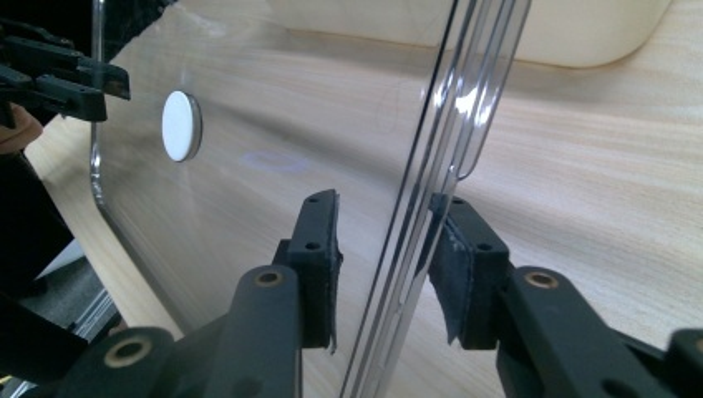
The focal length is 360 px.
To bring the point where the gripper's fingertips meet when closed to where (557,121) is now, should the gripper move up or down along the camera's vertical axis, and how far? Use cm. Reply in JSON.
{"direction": "up", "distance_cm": 4.6}

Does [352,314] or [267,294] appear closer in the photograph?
[267,294]

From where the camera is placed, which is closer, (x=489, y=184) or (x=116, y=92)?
(x=489, y=184)

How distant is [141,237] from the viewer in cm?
26.7

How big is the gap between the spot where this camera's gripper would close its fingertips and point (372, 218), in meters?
0.07

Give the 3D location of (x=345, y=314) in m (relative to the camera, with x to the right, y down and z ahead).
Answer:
(-0.002, 0.052, 0.163)

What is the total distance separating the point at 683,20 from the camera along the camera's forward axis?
171mm

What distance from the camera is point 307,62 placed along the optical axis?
0.29 meters

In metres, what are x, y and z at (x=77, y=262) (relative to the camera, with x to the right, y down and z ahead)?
(-1.112, 0.256, 1.454)

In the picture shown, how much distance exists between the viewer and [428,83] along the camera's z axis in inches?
8.64

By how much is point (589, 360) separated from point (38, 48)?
0.37 m

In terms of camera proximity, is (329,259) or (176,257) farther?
(176,257)

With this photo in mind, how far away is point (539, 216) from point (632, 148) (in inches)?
1.90

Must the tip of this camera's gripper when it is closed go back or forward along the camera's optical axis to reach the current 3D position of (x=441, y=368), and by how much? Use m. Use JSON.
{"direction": "forward", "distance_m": 0.025}

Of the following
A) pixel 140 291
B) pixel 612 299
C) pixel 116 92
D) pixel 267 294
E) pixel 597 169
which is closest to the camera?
pixel 267 294

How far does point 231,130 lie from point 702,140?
275 millimetres

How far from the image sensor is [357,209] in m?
0.19

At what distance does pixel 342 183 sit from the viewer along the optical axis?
20.7 centimetres

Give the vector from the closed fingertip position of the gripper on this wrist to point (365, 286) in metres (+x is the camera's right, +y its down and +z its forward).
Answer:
(-0.002, 0.032, 0.055)

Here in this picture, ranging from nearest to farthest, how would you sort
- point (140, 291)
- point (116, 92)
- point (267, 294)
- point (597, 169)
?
point (267, 294) → point (597, 169) → point (140, 291) → point (116, 92)

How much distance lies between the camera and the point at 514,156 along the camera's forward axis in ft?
0.56

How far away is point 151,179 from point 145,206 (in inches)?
0.89

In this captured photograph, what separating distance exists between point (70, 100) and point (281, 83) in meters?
0.14

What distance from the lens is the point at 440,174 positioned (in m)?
0.09

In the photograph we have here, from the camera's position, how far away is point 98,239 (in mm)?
281

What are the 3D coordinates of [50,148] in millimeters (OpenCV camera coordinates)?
(-354, -61, 422)

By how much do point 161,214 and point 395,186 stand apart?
0.18m
